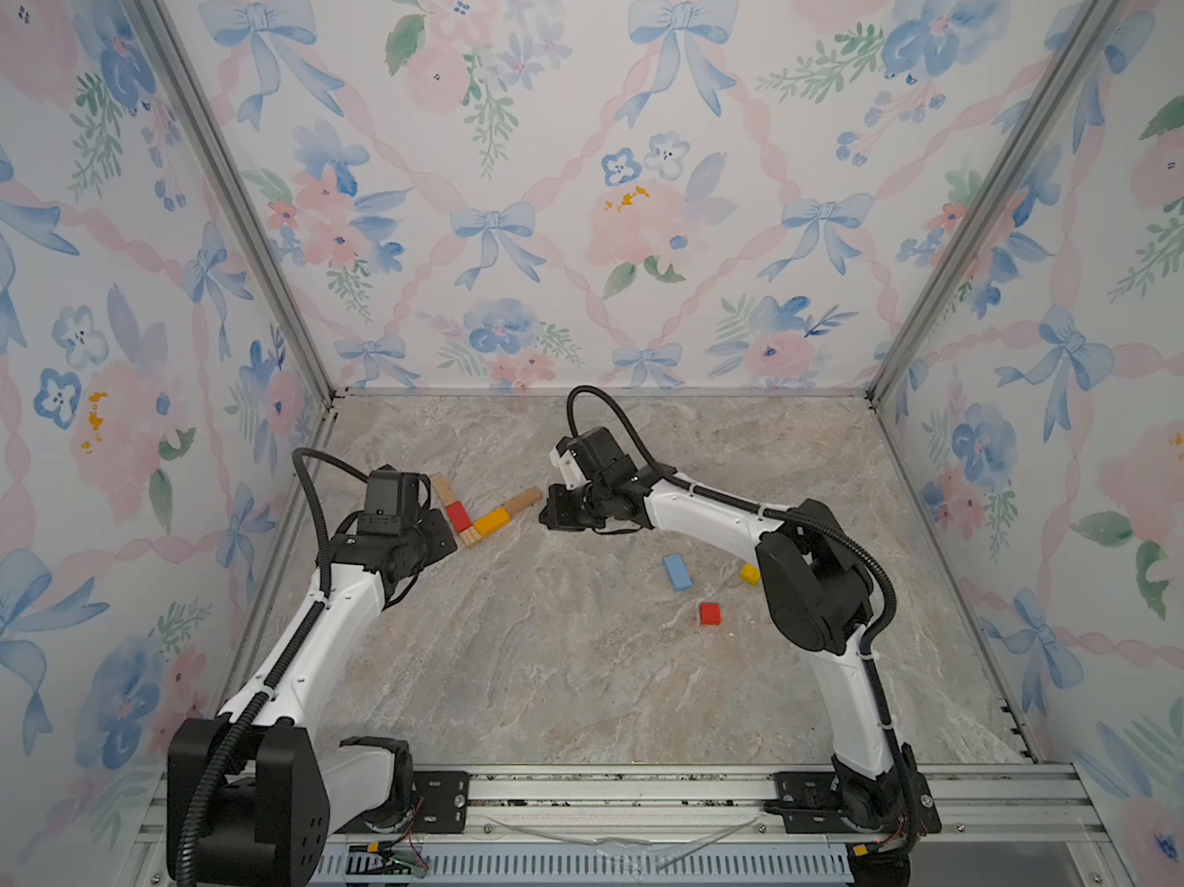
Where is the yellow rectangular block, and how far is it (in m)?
(493, 521), 1.027 m
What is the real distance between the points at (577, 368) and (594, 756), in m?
0.738
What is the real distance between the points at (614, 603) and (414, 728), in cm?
34.9
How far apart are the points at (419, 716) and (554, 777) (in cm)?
21.0
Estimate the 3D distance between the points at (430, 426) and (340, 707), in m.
0.543
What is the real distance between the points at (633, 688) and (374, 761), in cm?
37.8
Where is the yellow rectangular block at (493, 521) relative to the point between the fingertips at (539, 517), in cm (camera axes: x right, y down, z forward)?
-8.5, 1.4, 6.7
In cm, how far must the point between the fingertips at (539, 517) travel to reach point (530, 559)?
8.2
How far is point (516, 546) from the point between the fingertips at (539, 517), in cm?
8.2
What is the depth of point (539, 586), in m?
0.959
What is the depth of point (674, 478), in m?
0.705
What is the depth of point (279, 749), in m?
0.403
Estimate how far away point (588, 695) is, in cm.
84.9
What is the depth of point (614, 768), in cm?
79.3
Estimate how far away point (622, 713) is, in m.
0.834
